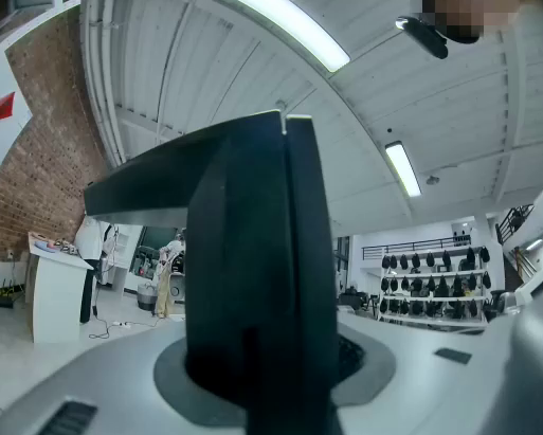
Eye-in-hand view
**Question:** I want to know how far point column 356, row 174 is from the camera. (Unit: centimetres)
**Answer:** 247.3

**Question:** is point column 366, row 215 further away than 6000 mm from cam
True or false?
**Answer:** False

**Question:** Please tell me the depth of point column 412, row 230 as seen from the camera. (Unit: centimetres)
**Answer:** 497.3

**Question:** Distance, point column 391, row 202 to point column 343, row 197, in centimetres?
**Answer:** 103.1

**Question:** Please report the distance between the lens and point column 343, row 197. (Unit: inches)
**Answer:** 125.2

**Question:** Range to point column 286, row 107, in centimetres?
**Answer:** 171.4

